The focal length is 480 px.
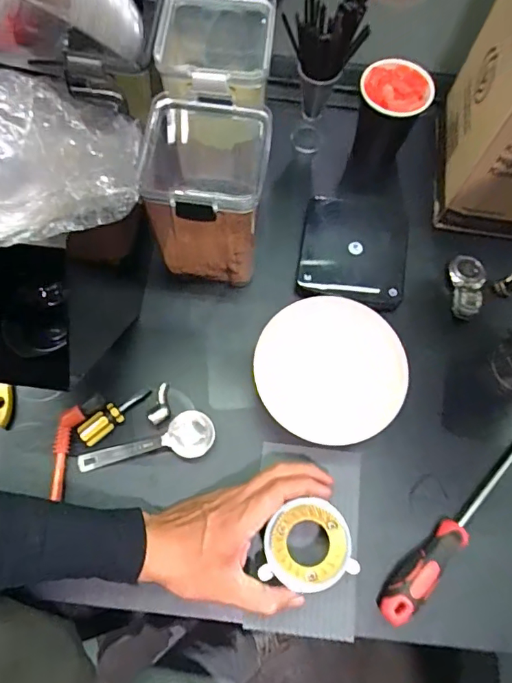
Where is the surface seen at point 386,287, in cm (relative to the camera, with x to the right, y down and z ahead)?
(14.4, -6.0, 52.5)

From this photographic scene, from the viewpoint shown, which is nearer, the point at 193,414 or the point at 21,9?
the point at 21,9

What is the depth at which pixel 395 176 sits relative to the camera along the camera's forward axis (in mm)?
580

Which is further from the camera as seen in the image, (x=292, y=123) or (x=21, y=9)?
(x=292, y=123)

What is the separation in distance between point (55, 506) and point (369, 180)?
19.52 inches

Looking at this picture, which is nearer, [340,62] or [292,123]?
[340,62]

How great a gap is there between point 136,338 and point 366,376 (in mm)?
243

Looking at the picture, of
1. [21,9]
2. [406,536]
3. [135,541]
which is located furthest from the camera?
[406,536]

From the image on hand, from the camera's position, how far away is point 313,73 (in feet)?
1.66

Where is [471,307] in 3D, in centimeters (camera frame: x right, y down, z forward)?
(23.1, -3.6, 51.2)

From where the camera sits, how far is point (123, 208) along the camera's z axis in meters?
0.32

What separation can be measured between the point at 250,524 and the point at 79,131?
1.013 feet

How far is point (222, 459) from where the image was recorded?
0.47m

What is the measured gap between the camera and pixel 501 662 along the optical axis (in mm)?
1137

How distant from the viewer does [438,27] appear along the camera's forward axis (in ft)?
1.99

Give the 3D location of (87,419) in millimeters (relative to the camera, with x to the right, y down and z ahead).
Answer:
(-165, 76, 467)

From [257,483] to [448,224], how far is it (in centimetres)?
37.8

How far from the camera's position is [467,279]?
0.54 meters

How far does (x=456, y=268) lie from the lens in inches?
21.28

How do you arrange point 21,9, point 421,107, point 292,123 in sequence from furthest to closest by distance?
point 292,123, point 421,107, point 21,9

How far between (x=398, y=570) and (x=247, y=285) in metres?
0.32

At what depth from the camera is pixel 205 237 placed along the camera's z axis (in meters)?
0.53

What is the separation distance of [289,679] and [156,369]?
3.560 feet
